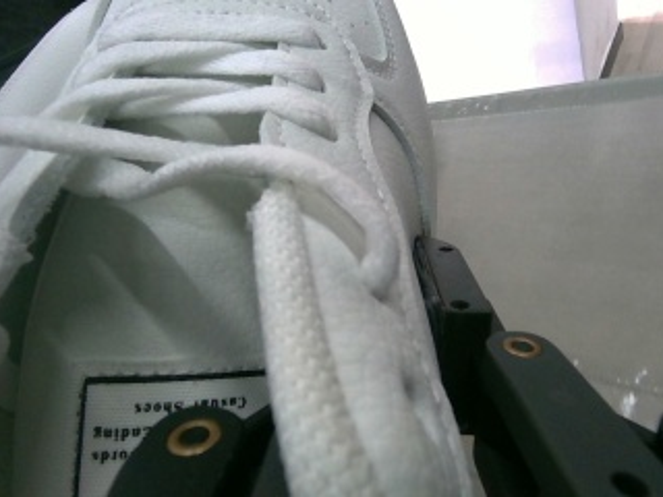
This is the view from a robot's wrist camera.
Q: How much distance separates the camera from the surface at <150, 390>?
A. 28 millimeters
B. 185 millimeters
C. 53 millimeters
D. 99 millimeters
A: D.
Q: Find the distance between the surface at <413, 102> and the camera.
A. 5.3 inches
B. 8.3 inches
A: A.
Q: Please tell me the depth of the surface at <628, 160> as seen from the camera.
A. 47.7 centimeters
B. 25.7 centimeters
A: B.
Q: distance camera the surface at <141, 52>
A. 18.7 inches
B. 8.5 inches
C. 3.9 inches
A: C.
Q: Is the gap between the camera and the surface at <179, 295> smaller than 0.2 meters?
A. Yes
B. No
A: A.
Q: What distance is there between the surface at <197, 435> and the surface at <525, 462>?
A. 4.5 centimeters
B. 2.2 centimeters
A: A.
